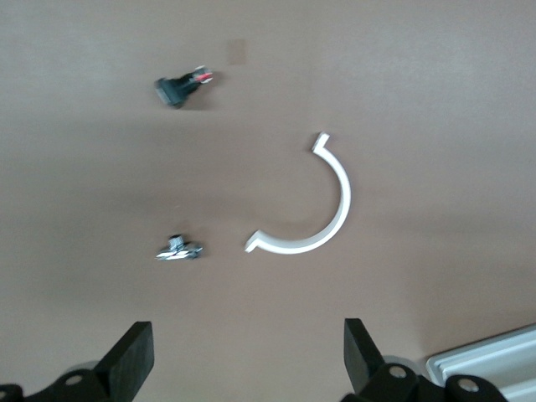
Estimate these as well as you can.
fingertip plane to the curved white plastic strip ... 11.7in.
